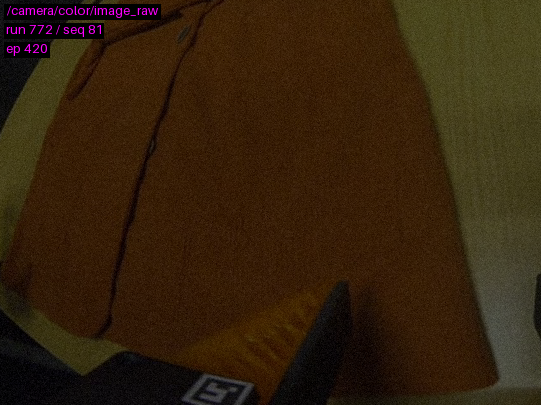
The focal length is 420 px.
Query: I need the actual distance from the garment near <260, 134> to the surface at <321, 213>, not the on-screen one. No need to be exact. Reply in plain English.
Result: Straight line: 7 cm.
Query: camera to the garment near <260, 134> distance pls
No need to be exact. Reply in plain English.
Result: Maybe 24 cm.
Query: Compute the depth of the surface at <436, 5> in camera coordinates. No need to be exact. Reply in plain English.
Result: About 21 cm.
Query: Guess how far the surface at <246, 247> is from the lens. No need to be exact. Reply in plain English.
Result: About 22 cm from the camera.
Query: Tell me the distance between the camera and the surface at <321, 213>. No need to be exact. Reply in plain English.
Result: That's 20 cm.
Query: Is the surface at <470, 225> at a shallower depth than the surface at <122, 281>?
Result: Yep.
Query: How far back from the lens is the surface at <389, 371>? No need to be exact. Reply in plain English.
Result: Roughly 15 cm.
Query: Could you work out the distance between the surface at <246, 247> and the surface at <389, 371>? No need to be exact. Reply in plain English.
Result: roughly 10 cm
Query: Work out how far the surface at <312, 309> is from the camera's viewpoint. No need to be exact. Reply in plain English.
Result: Estimated at 14 cm.
